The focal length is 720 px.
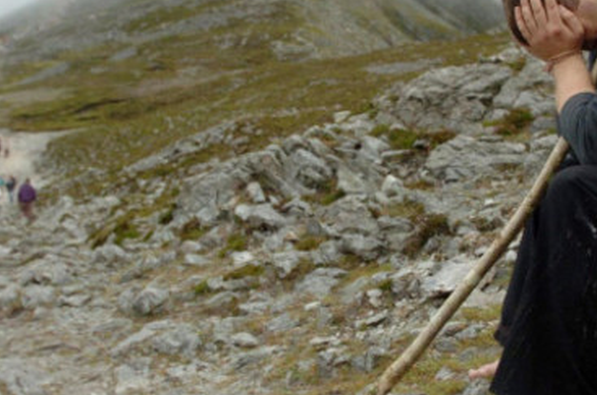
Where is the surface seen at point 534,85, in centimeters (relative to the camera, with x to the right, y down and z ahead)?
(639, -304, 1895)

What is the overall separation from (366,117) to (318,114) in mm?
10171

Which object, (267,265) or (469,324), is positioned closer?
(469,324)

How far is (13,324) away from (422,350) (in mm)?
10417

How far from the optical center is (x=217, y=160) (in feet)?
84.9

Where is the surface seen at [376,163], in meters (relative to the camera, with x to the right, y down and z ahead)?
(1.86, -0.81, 16.95)

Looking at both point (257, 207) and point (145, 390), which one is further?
point (257, 207)

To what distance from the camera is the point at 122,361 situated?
9.95 m

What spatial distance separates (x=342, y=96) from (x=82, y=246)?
22.5 meters

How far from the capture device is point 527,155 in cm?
1460

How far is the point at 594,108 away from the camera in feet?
12.1

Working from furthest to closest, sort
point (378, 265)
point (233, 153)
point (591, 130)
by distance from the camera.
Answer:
point (233, 153)
point (378, 265)
point (591, 130)

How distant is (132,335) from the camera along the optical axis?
11.0m

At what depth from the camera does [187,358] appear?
31.6ft

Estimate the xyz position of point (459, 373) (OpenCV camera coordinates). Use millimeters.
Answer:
(1352, 1475, 5958)

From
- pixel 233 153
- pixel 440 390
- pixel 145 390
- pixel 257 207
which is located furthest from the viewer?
pixel 233 153

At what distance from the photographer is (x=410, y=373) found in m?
6.39

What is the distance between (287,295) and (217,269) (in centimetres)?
272

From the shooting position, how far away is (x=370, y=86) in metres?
43.1

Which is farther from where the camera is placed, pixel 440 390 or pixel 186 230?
pixel 186 230

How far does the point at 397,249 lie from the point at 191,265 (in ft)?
15.9

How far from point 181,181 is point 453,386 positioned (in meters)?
19.6

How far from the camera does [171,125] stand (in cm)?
5414
